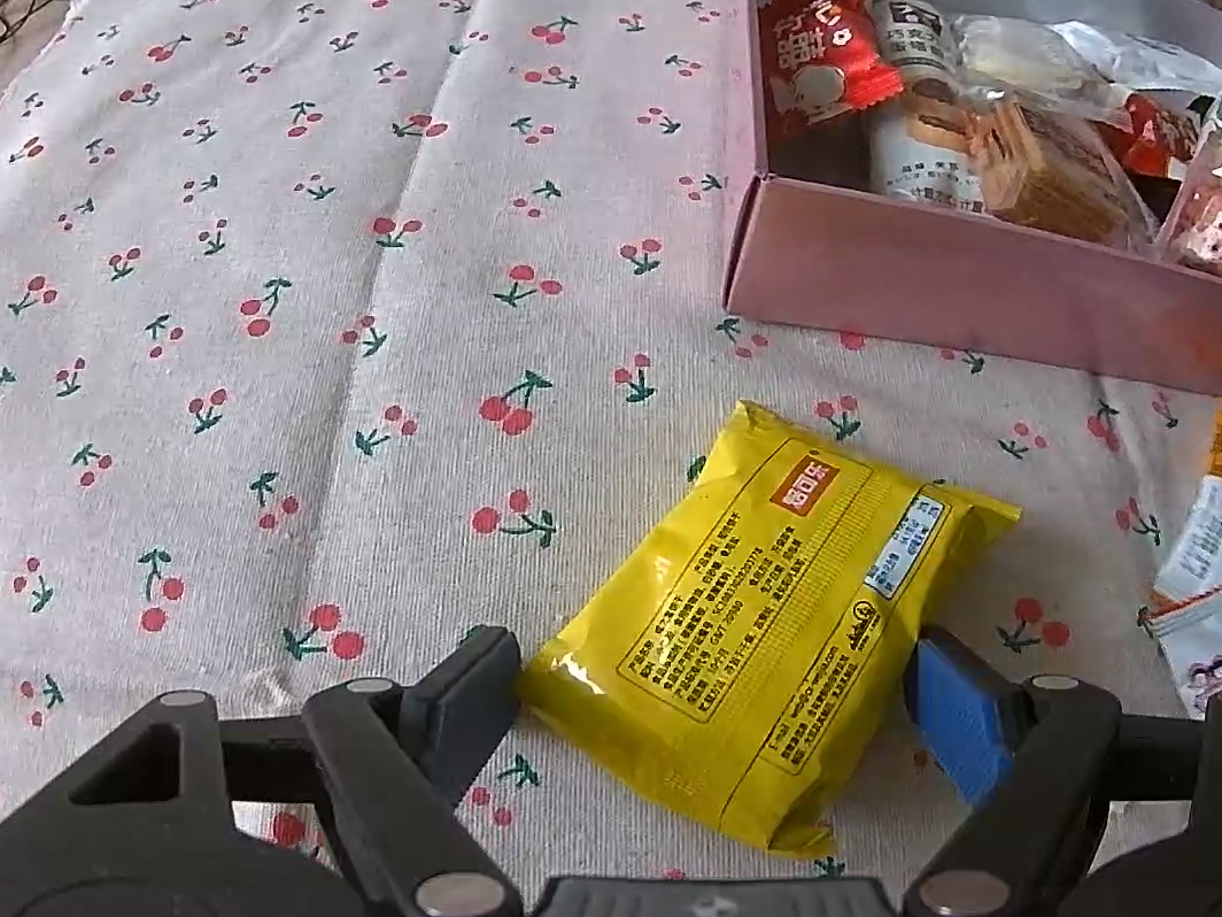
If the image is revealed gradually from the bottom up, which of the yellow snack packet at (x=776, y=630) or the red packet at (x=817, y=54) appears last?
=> The red packet
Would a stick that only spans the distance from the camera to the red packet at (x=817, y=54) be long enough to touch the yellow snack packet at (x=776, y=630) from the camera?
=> Yes
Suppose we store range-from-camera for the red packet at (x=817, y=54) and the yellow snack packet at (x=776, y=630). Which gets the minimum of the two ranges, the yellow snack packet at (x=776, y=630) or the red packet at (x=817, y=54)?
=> The yellow snack packet
